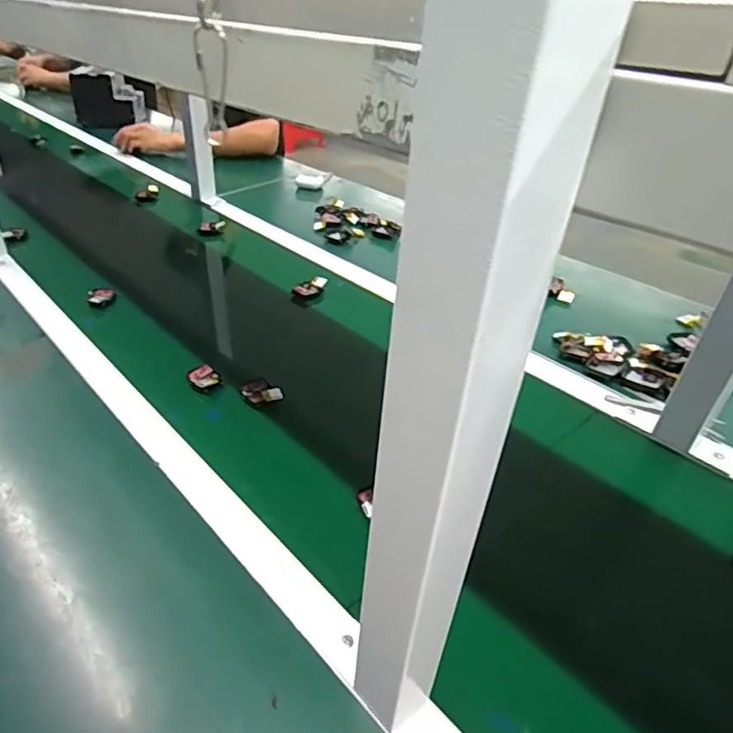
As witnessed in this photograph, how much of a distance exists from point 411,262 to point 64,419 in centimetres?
56.0

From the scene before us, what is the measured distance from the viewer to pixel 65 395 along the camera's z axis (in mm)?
662

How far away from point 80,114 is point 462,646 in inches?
66.33

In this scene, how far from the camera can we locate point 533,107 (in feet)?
0.54

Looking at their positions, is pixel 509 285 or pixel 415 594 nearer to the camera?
pixel 509 285

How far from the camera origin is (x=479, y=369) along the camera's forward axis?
216 millimetres

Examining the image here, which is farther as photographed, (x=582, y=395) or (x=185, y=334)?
(x=185, y=334)

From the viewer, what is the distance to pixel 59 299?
989mm

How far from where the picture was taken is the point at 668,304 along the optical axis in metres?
0.94

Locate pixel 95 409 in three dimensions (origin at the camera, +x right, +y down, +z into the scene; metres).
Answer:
(-0.324, 0.052, 0.641)

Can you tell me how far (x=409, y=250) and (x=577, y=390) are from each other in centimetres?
56.7

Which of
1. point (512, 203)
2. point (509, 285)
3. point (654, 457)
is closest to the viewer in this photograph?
point (512, 203)

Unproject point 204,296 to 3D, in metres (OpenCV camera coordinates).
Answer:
(-0.385, -0.161, 1.320)

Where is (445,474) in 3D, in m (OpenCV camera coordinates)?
(0.031, 0.046, 0.244)

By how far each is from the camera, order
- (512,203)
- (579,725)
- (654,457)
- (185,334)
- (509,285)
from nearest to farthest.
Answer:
(512,203) < (509,285) < (579,725) < (654,457) < (185,334)

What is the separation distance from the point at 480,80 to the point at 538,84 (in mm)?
18

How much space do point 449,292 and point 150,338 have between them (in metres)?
0.62

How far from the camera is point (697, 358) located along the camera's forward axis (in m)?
0.61

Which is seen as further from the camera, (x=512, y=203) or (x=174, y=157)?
(x=174, y=157)

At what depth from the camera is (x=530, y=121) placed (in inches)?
6.62

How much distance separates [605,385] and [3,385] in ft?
2.46

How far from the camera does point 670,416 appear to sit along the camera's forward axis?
644 millimetres

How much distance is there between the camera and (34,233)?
1085 mm
